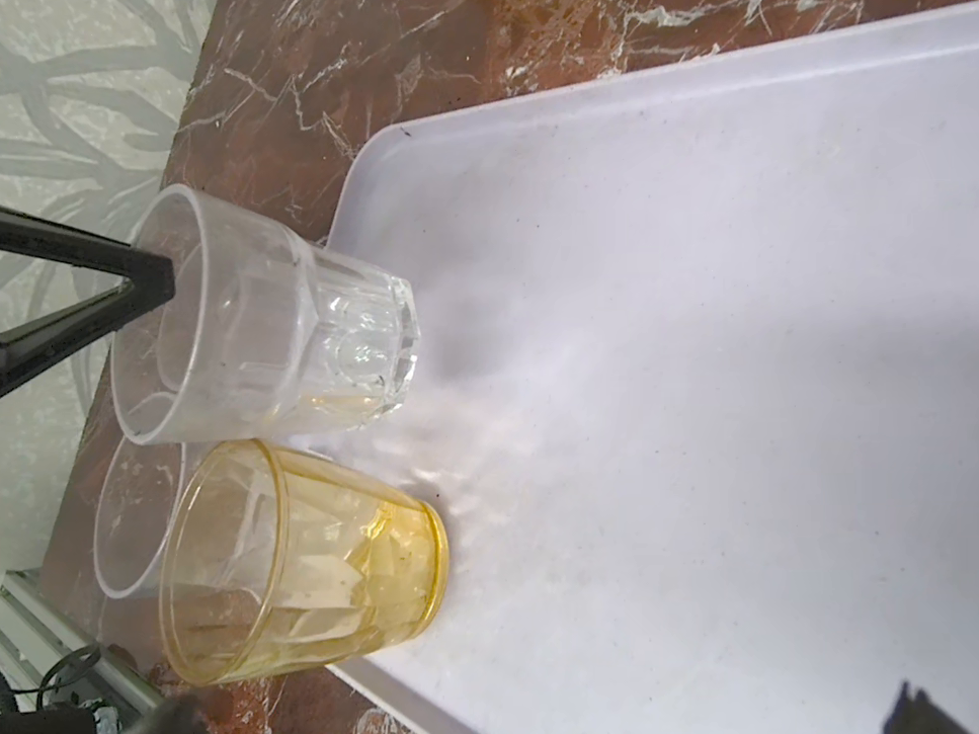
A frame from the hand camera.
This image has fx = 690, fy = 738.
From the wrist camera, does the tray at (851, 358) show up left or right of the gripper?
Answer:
right
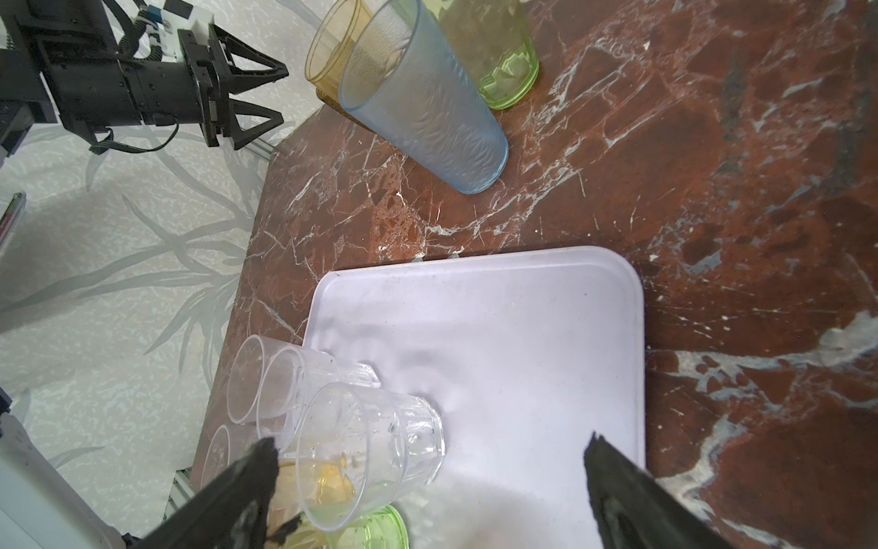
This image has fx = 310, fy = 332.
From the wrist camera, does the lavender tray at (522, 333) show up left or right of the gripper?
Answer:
right
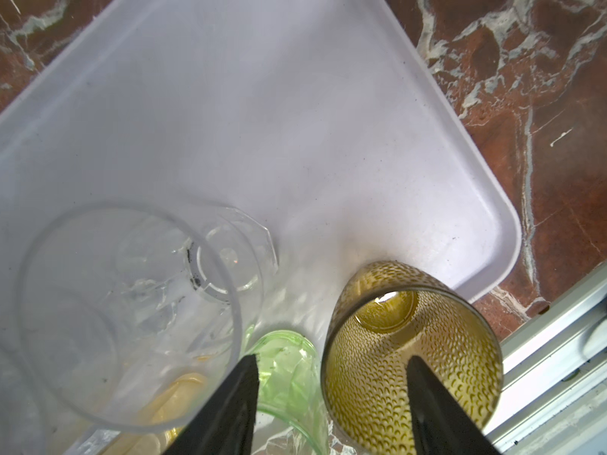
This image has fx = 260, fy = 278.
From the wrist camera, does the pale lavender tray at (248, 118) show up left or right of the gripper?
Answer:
left
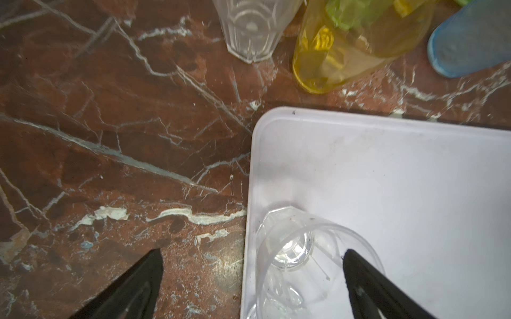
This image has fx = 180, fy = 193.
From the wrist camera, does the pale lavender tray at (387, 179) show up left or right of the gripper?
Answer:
right
